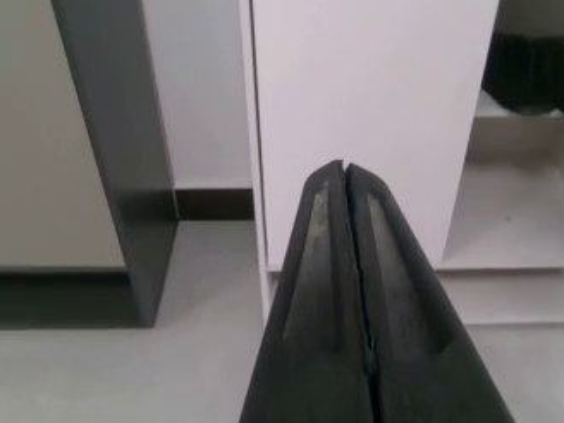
In this image, the depth of the point at (122, 90) is roughly 72.1 cm.
Depth comparison of the point at (361, 152) and the point at (217, 143): the farther is the point at (217, 143).
In camera coordinates, the point at (188, 71) has a depth of 87.1 cm.
